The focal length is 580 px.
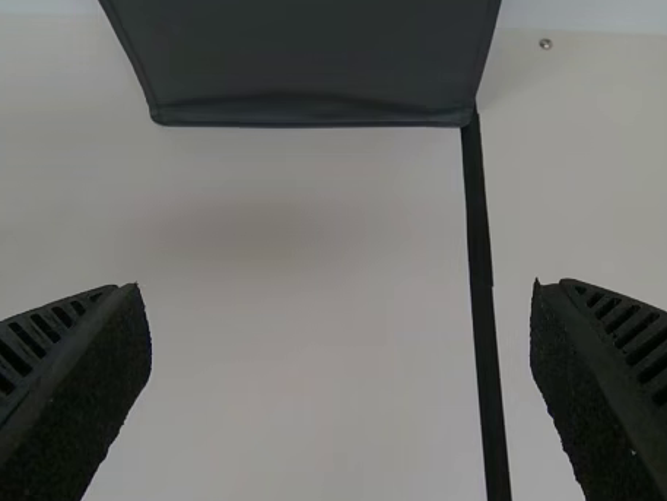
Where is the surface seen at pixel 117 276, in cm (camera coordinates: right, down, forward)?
(-17.3, 2.1, 47.5)

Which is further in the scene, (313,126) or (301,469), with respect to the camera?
(313,126)

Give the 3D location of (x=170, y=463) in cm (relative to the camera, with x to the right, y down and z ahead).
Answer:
(-11.4, 14.9, 40.8)

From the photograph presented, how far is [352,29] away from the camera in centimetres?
43.0

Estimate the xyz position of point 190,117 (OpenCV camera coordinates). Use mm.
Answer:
(-128, -120, 530)

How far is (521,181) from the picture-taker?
1.654 feet

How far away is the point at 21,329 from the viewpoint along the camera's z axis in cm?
9.7

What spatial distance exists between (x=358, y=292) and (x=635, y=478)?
1.291 feet

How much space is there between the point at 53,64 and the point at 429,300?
0.429 meters

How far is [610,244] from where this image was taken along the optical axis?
47.4cm

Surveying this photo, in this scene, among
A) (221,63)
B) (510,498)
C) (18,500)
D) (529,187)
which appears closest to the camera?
(18,500)

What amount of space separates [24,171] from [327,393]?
333 mm

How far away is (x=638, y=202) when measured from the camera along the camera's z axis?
0.492m

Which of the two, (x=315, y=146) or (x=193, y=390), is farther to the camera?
(x=315, y=146)

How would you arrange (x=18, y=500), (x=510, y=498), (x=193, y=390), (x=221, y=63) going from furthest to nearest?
1. (x=221, y=63)
2. (x=193, y=390)
3. (x=510, y=498)
4. (x=18, y=500)

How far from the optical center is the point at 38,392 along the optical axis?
0.083 metres

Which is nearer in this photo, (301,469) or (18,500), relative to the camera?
(18,500)

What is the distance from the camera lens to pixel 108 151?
530 millimetres

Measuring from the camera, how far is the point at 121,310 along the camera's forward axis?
0.358 ft

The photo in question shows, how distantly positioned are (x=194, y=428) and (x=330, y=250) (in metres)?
0.172

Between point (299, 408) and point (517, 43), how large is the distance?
42.3 cm

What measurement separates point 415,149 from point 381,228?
8.8cm

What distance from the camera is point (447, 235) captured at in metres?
0.482
